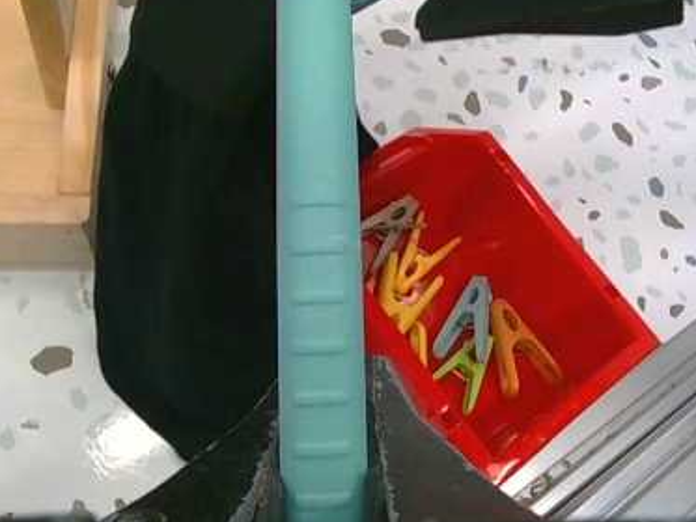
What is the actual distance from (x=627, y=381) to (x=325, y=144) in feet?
1.290

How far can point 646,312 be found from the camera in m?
0.450

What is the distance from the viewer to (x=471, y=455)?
1.000 feet

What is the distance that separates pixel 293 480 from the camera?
84mm

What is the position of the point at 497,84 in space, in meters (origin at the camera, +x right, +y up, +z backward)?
(0.104, 0.123, -0.501)

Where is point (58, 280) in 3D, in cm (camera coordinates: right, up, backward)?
(-14.8, -1.0, -38.1)

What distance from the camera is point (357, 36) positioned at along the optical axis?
49.2 cm

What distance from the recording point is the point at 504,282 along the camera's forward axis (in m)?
0.414

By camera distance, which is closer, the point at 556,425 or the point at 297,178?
the point at 297,178

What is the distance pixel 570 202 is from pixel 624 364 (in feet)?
0.529

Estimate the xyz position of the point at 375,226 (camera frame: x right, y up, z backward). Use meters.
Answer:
(0.016, 0.020, -0.419)

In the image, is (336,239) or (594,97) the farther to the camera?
(594,97)

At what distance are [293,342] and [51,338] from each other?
31.7cm

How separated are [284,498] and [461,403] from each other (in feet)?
1.050

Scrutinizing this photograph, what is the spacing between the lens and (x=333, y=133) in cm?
8.9

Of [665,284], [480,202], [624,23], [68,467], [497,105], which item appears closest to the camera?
[624,23]

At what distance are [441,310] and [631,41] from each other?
292 millimetres

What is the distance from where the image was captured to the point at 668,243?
0.476 m

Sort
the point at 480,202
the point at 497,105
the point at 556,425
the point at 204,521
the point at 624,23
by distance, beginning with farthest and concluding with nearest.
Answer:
the point at 497,105 → the point at 480,202 → the point at 556,425 → the point at 624,23 → the point at 204,521

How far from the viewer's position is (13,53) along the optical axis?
423mm

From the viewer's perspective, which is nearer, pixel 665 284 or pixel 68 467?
pixel 68 467

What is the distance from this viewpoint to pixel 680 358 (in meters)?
0.445

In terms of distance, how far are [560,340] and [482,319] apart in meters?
0.045
